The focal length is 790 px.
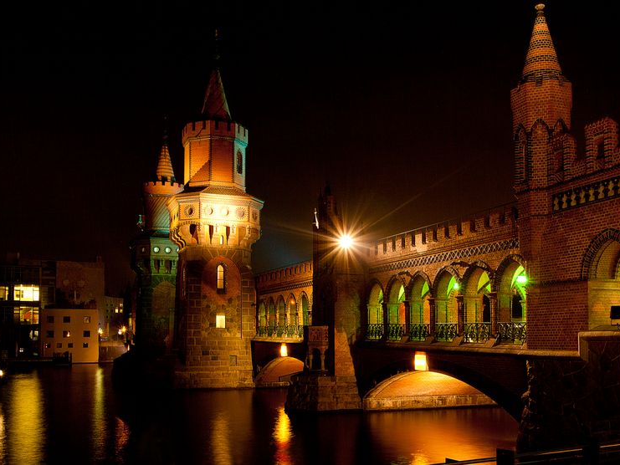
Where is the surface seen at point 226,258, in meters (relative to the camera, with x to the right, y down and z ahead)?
(-4.83, 1.52, 45.63)

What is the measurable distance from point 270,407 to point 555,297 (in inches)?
734

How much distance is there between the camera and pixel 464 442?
25568mm

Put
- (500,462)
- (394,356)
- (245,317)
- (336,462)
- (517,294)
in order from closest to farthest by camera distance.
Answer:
(500,462)
(336,462)
(394,356)
(517,294)
(245,317)

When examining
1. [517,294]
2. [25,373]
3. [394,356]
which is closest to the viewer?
[394,356]

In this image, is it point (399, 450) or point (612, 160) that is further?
point (399, 450)

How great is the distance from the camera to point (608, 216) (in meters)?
19.2

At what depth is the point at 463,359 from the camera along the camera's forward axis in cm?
2500

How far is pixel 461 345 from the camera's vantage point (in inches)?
1003

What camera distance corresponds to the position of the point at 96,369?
70.3 metres

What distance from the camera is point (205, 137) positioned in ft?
155

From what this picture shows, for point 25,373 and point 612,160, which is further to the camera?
point 25,373

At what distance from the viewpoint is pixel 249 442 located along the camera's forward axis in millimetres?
26788

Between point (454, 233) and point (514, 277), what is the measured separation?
2.51m

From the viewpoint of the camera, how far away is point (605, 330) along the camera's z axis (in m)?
18.7

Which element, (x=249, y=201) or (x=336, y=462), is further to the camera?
(x=249, y=201)

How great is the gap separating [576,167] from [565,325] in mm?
4048

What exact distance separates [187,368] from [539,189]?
27140mm

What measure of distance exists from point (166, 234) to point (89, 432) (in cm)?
2753

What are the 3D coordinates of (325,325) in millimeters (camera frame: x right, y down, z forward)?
(616, 3832, 32542)

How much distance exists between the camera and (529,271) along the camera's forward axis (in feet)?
70.9

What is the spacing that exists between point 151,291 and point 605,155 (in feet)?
134

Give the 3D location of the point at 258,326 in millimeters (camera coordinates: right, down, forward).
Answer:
(-3152, 5808, 48837)
